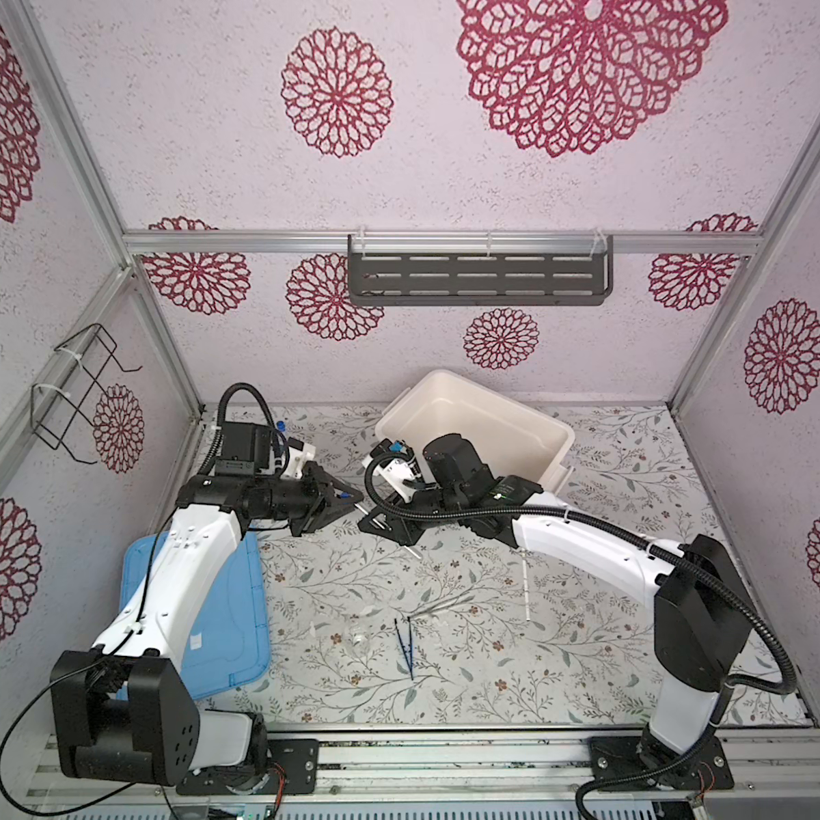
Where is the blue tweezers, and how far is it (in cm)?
(407, 647), 86.8 cm
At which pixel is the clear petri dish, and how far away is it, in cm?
(359, 640), 87.8 cm
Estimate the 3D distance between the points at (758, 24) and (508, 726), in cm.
109.6
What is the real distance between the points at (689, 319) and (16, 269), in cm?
122.8
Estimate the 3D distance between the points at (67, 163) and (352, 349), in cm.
58.6
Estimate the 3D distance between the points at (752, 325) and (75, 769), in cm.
124.5
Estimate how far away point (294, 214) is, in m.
0.929
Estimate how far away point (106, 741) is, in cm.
42.3
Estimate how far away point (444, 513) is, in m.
0.702
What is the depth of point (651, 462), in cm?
113.2
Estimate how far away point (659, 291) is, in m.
1.058
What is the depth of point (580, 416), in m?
1.230
